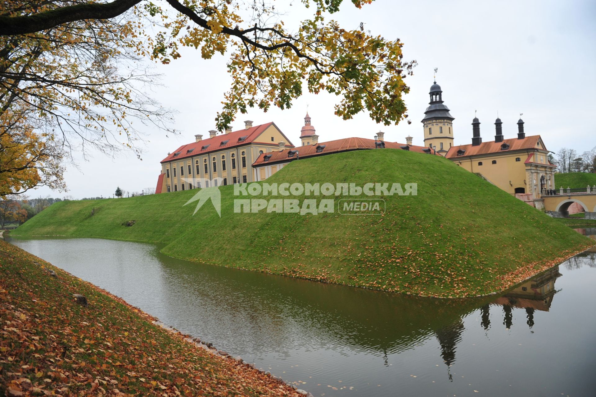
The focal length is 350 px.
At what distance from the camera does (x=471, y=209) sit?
27.3 meters

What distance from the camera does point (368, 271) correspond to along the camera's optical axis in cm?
2005

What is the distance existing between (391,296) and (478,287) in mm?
4337

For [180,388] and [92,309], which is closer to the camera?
[180,388]

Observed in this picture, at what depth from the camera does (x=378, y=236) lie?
898 inches

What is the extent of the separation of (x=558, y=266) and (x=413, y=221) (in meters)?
10.2

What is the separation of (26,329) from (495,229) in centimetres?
2658

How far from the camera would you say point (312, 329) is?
531 inches

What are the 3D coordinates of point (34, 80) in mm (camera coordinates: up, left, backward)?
(2749, 6162, -8266)

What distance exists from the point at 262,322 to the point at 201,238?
68.6ft

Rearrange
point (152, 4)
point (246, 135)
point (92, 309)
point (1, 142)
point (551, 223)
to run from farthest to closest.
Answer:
point (246, 135) → point (551, 223) → point (1, 142) → point (92, 309) → point (152, 4)

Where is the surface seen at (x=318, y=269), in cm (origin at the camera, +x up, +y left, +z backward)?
(-444, -127, -2205)

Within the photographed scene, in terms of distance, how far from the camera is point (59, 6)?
30.3 feet

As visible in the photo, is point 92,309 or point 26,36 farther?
point 92,309

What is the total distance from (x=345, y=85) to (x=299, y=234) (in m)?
19.8

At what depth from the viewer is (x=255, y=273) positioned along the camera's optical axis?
24281 millimetres

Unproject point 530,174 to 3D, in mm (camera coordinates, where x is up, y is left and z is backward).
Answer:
(4221, -41085, -62312)

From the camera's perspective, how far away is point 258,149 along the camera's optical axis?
210ft

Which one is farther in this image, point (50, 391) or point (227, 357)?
point (227, 357)

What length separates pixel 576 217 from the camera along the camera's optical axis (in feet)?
191

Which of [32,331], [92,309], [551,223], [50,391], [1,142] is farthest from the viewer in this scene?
[551,223]

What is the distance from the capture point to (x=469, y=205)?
2786 centimetres

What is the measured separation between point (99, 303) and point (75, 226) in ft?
202
